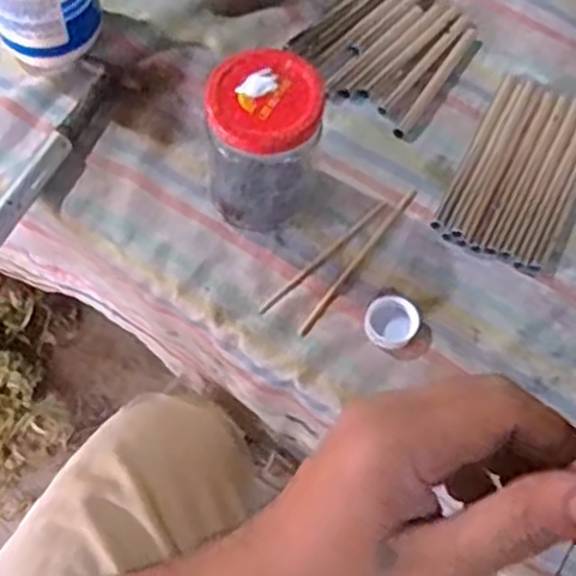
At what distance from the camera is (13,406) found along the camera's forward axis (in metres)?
0.983

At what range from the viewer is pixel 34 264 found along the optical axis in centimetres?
63.5

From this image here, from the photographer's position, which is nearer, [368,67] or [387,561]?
[387,561]

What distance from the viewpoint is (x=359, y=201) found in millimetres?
541

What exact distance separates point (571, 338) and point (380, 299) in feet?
0.382

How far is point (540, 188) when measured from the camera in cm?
54.2

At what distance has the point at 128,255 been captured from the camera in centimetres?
51.3

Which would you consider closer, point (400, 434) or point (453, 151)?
point (400, 434)

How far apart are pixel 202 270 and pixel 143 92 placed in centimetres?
14.0

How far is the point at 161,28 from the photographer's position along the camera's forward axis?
1.956 ft

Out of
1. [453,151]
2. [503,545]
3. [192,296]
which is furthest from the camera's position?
[453,151]

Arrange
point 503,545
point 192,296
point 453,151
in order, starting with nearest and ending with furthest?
point 503,545 < point 192,296 < point 453,151

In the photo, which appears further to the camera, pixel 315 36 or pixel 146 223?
pixel 315 36

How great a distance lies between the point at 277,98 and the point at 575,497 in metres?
0.291

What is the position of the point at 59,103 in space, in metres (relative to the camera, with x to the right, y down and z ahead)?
(-0.155, -0.123, 0.561)

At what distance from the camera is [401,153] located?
55.6cm

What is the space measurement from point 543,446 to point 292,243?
281 mm

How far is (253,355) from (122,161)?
6.31 inches

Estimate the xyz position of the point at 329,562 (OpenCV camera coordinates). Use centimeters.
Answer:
(1.4, 8.8, 25.1)

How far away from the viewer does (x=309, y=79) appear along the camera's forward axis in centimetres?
47.2

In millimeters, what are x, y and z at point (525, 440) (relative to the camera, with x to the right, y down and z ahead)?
(76, 49, 263)

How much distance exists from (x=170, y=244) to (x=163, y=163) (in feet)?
0.202

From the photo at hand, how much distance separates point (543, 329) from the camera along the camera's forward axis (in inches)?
19.81
